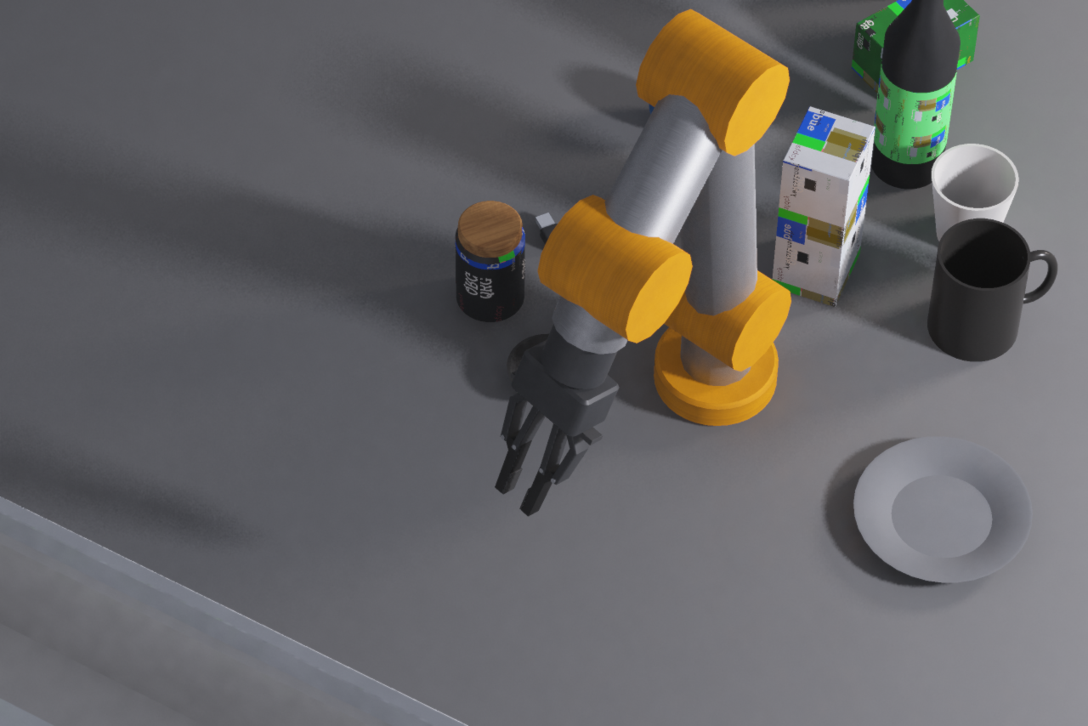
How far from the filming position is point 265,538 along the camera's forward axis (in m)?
3.717

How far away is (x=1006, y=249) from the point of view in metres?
3.835

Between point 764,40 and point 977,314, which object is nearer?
point 977,314

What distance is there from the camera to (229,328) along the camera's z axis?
3870mm

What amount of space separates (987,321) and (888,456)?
6.67 inches

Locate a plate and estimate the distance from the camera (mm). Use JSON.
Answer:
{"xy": [943, 509], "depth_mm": 3740}

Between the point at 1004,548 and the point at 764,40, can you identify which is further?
the point at 764,40

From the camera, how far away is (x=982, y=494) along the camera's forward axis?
3.751m

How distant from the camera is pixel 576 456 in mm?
3516

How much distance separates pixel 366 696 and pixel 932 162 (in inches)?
57.10

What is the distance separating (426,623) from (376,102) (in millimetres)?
654

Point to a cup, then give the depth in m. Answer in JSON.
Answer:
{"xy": [971, 185], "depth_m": 3.943}

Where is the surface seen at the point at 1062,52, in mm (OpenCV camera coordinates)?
(549, -329, 4104)

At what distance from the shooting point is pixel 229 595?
144.75 inches

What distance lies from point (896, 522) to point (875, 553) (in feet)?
0.173

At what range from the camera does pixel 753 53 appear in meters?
3.408

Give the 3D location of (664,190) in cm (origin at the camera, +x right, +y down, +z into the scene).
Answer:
(10.5, -15.2, 339.4)

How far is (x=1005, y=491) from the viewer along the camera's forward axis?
3.744 m
